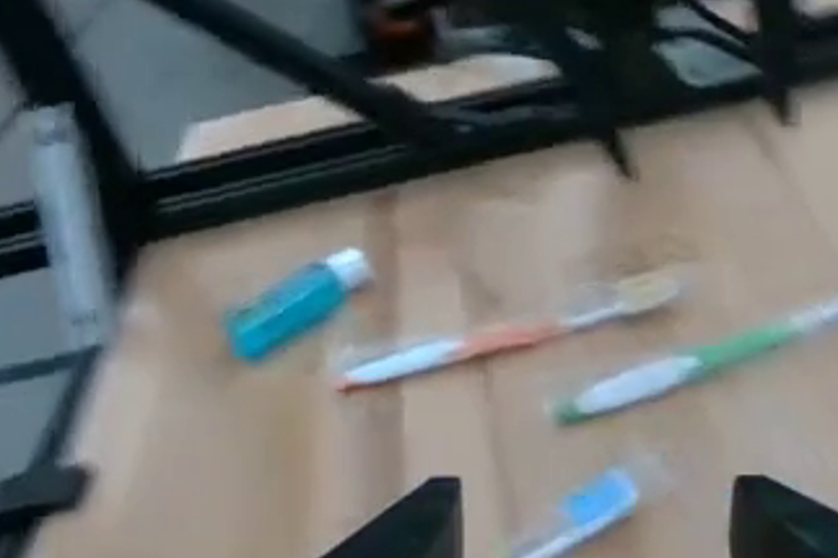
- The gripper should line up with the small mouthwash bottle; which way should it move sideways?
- Left.
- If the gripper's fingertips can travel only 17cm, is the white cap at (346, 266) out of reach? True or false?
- True.
